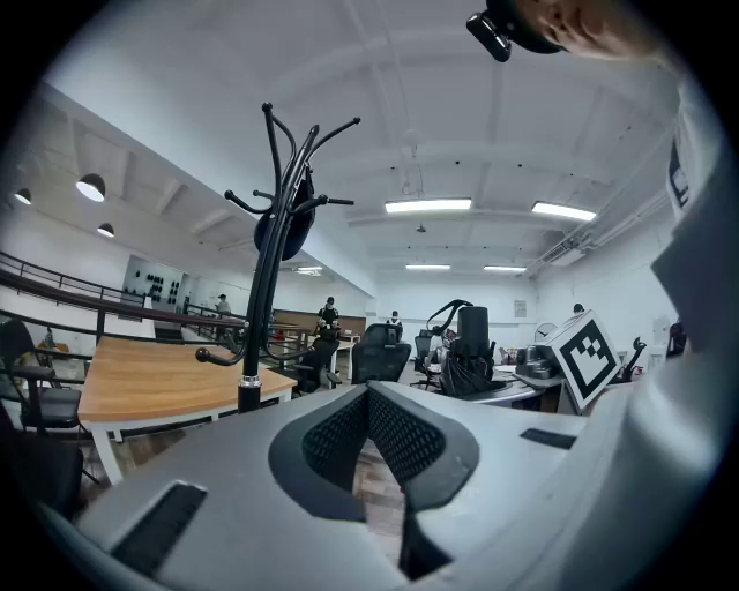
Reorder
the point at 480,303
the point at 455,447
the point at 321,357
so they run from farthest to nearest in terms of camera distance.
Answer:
the point at 480,303 → the point at 321,357 → the point at 455,447

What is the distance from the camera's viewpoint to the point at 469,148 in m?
1.916

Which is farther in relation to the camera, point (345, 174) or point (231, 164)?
point (345, 174)

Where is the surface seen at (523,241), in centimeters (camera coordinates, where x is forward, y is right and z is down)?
(367.5, 413.8, -143.8)

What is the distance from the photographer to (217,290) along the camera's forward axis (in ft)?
14.593

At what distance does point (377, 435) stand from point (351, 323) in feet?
17.708

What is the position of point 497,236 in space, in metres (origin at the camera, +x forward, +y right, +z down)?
(3.703, 3.217, -1.496)

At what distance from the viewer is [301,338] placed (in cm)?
272.3

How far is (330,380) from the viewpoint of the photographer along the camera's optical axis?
1.330m

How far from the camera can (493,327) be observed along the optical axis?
496.2 centimetres

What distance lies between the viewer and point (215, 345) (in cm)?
127.8

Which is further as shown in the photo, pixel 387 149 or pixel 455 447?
pixel 387 149

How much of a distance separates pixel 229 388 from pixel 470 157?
145.59 inches

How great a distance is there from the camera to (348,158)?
7.628 ft

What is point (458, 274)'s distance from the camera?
5.338 metres

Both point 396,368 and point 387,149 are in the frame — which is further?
point 387,149

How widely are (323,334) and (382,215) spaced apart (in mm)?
2705

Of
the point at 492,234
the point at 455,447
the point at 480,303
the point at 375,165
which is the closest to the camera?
the point at 455,447

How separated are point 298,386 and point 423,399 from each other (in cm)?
202.3

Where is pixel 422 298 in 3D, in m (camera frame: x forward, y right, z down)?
(5.352, 1.653, 0.102)

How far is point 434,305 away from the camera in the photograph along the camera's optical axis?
526.4 centimetres

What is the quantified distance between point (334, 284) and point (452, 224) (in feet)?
12.083

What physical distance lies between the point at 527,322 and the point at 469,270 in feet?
9.433
